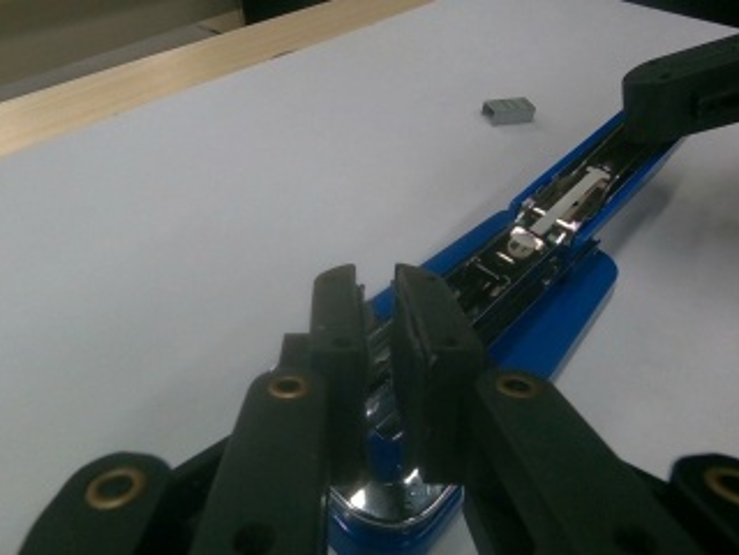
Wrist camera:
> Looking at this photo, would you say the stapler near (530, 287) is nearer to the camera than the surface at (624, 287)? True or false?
true
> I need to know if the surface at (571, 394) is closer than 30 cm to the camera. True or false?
true
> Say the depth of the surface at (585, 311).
It's about 16.5 cm away.
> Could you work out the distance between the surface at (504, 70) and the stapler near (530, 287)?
21.5 cm
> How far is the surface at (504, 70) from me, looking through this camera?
That's 31.4 cm.
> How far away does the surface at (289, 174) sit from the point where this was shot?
That's 21.8 cm.
